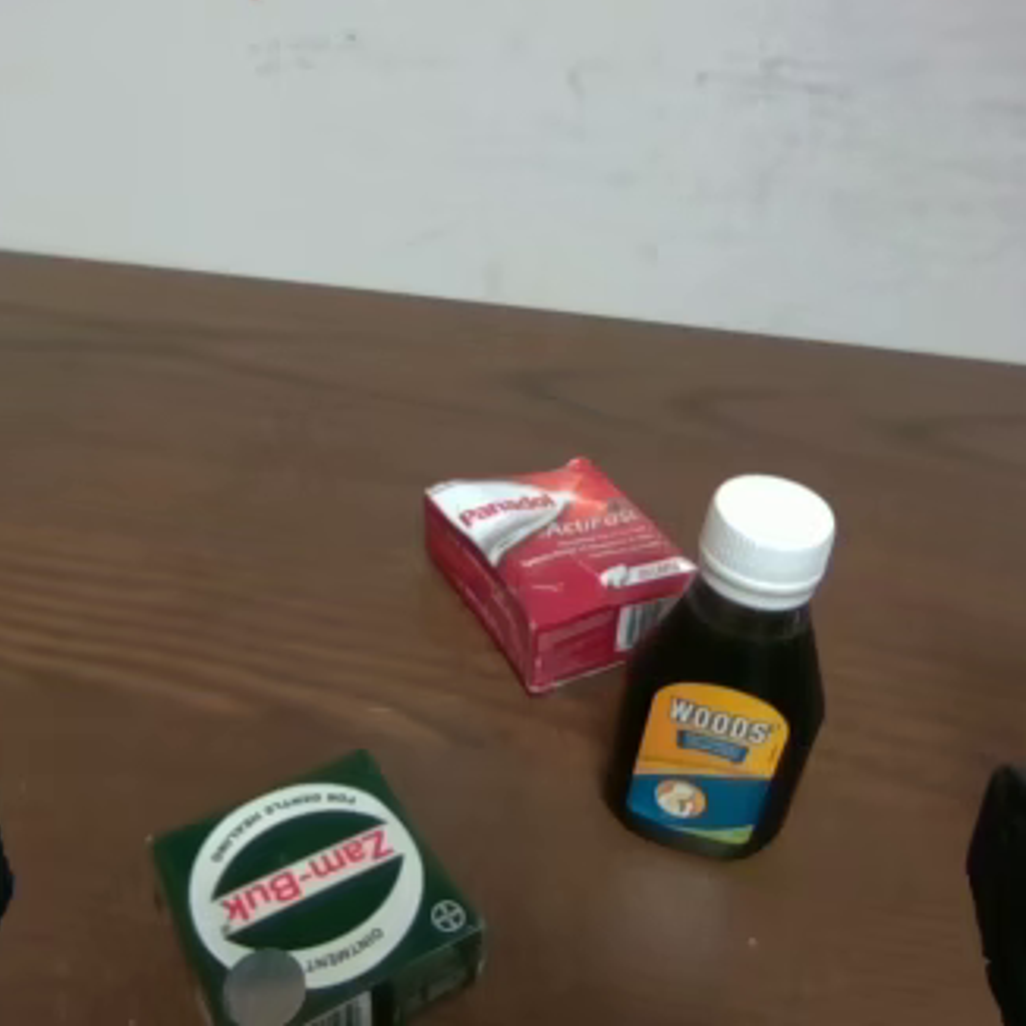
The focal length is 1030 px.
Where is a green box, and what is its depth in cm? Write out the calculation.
Location: (319, 911)
Edge pixels: (194, 967), (436, 862)
Apparent span = √((436 - 194)² + (967 - 862)²) = 264 px
Physical span ≈ 6.0 cm
Depth = focal length · physical span / apparent span = 1030 · 6.0 / 264 = 23.4 cm
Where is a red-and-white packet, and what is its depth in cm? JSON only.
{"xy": [564, 568], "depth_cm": 34.3}
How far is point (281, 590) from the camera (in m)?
0.379
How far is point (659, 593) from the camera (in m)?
0.342
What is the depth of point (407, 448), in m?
0.471
